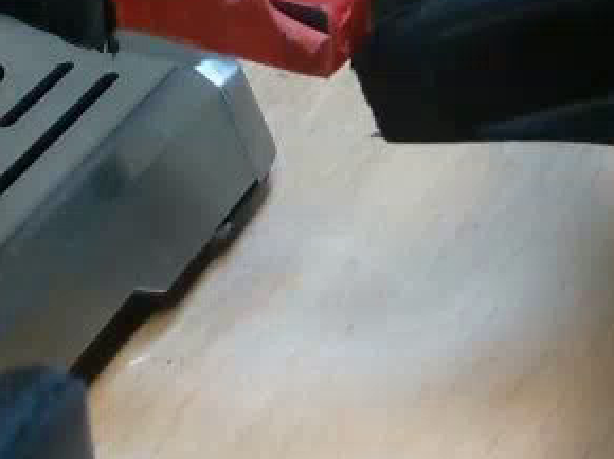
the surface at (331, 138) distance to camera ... 45 centimetres
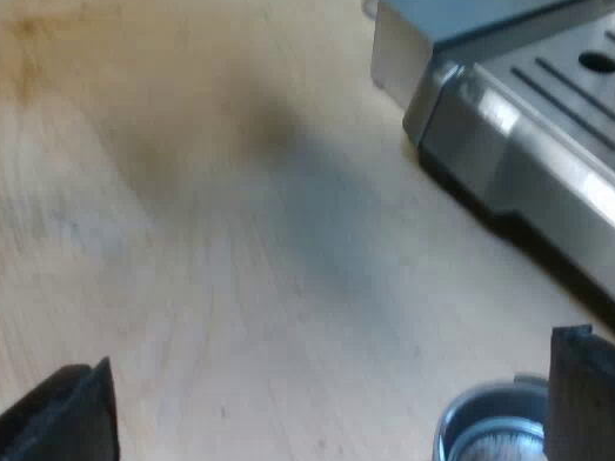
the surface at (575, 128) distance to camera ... 31 centimetres
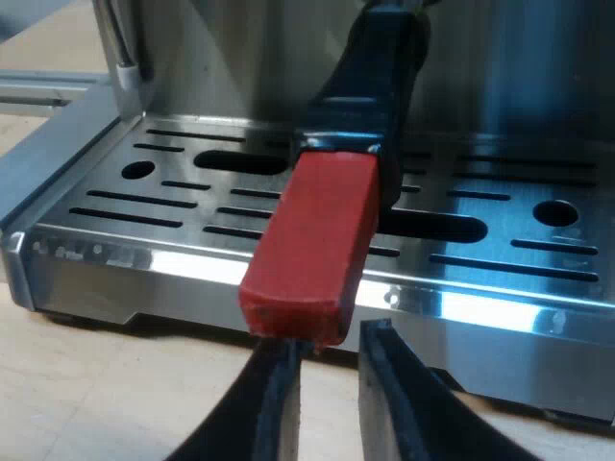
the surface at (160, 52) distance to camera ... 35 centimetres
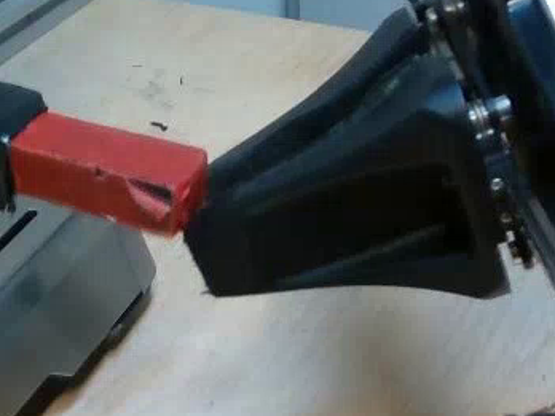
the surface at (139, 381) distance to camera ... 38 centimetres
